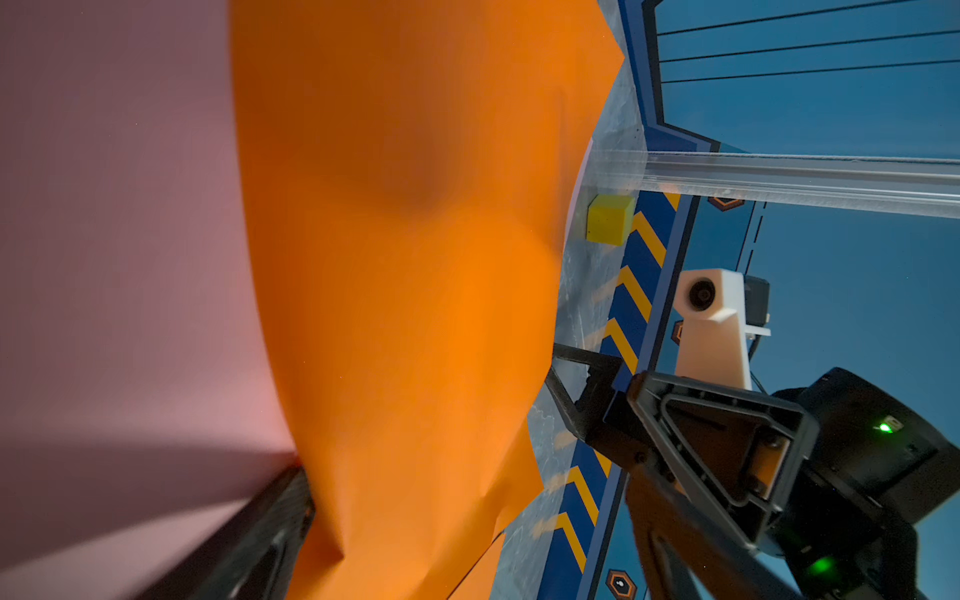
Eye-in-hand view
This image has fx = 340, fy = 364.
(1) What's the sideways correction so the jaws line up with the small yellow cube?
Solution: 0.114 m right, more or less.
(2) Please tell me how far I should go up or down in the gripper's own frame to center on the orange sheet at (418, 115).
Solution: Move 0.088 m up.
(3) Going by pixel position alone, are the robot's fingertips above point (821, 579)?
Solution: Yes.
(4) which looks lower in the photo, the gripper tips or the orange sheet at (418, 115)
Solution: The gripper tips are lower in the photo.
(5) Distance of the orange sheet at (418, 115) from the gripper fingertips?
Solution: The orange sheet at (418, 115) is 0.096 m away.
